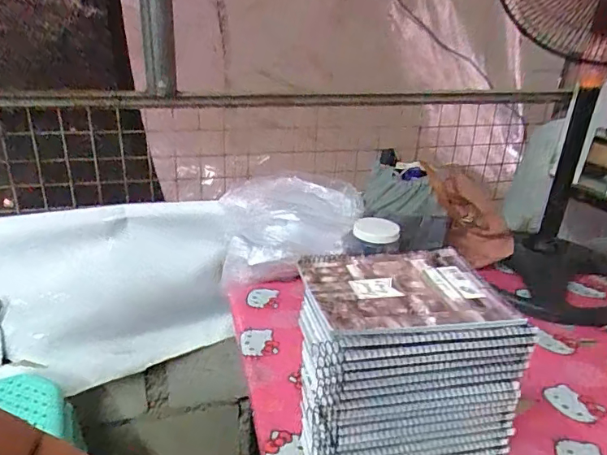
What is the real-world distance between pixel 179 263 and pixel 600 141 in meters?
1.040

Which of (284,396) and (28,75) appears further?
(28,75)

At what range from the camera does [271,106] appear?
1029 mm

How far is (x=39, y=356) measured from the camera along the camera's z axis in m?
0.980

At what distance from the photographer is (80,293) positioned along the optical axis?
39.85 inches

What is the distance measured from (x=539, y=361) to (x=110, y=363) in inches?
35.21

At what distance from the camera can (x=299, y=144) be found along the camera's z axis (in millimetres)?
1082

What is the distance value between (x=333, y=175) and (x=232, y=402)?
2.172 feet

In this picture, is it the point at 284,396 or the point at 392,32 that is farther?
the point at 392,32

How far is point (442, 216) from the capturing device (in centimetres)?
103.1

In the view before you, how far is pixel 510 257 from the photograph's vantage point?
43.38 inches

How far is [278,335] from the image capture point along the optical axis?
2.804 feet

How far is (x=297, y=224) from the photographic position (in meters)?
0.922

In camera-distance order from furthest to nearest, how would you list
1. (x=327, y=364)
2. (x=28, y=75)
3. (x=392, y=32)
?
(x=392, y=32) > (x=28, y=75) > (x=327, y=364)

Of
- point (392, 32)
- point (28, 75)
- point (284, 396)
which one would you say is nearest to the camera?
point (284, 396)

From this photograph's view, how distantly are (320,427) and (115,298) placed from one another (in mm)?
750

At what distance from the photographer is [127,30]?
1.075 metres

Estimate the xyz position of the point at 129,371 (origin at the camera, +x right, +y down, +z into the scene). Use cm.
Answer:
(-41.2, 34.1, 106.8)

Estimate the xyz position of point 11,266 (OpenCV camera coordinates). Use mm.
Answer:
(-619, 82, 948)

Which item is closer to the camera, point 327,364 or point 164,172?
point 327,364

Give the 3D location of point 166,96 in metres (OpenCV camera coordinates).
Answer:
(-0.279, -0.268, 0.926)

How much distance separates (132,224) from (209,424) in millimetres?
592

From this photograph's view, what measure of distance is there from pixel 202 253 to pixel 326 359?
66.8cm
